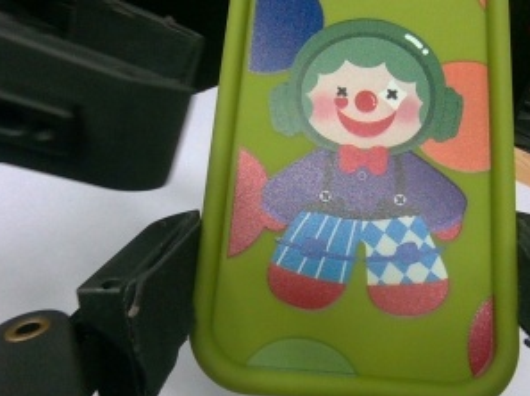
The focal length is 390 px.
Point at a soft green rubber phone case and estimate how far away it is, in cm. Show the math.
Location: (356, 300)
Opposite edges: (206, 205), (513, 205)
Size in the image = 513 - 206 = 307 px
Real size: about 6.6 cm
Depth = focal length * real size / size in the image = 390 * 6.6 / 307 = 8.4 cm
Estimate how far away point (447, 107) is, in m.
0.088
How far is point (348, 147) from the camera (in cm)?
8.8
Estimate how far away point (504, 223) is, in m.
0.081
